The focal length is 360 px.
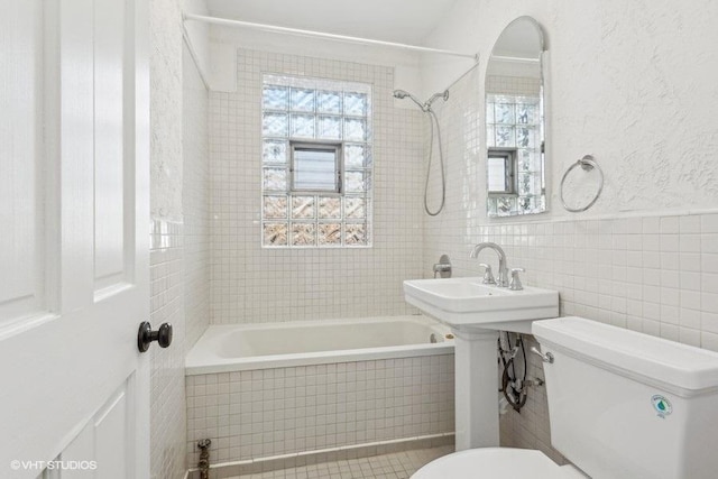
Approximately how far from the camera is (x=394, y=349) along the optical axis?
1.91 meters

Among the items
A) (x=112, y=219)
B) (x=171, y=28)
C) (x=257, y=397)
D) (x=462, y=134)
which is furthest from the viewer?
(x=462, y=134)

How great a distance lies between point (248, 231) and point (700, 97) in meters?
2.33

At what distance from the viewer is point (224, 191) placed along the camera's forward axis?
8.14ft

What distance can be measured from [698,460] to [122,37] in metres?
1.44

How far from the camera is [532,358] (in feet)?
5.21

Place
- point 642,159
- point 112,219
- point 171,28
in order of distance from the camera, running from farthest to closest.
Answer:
point 171,28 → point 642,159 → point 112,219

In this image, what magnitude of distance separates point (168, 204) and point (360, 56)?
1.93 m

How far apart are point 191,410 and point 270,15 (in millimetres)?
2429

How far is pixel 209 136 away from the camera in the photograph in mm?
2432

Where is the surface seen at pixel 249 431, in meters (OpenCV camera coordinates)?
(-0.53, 0.93, 1.74)

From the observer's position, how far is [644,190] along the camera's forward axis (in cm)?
111

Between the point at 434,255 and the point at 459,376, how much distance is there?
1.22 meters

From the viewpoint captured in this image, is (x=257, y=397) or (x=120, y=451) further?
(x=257, y=397)

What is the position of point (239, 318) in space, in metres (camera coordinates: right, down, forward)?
(-0.83, 0.55, 2.50)

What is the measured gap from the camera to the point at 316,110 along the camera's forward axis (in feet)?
8.98

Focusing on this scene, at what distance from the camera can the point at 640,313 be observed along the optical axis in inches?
43.6

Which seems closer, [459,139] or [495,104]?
[495,104]

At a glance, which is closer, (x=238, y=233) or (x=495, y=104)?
(x=495, y=104)

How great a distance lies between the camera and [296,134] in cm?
270

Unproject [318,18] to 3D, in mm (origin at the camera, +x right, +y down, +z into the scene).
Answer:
(-279, -1508, 2453)

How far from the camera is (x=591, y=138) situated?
131 cm

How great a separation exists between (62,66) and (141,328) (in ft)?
1.65
